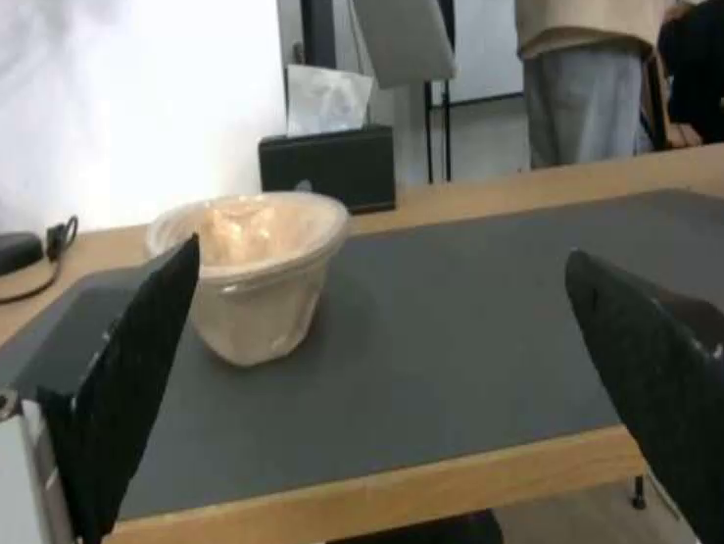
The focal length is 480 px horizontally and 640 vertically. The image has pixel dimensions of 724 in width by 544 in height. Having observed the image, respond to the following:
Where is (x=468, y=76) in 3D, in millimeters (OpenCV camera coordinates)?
(634, -871, 2840)

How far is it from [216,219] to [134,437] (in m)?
0.361

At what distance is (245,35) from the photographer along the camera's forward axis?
2.654 feet

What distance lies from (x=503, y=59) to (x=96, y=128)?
8.247ft

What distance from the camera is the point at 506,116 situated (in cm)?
303.1

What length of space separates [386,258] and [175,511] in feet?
1.061

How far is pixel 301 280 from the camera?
0.308 m

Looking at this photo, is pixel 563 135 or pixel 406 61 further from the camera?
pixel 406 61

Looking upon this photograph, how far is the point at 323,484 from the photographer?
244 millimetres

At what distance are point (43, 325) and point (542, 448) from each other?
444 mm

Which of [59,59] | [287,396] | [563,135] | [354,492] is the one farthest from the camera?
[563,135]

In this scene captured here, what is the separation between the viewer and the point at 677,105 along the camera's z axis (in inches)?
75.80

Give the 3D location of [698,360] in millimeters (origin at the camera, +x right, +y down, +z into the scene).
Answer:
(58, 11, 83)

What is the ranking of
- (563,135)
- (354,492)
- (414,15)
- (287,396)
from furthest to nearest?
1. (414,15)
2. (563,135)
3. (287,396)
4. (354,492)

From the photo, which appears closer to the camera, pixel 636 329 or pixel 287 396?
pixel 636 329

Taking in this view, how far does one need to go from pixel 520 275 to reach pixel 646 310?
35.8cm

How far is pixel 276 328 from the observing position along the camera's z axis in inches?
12.66

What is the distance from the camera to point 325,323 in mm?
392

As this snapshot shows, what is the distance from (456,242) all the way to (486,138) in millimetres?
2664

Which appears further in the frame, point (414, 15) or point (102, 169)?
point (414, 15)

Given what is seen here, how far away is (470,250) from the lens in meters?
0.520

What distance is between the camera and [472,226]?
0.592 metres

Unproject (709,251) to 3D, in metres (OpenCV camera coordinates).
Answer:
(0.327, -0.015, 0.456)
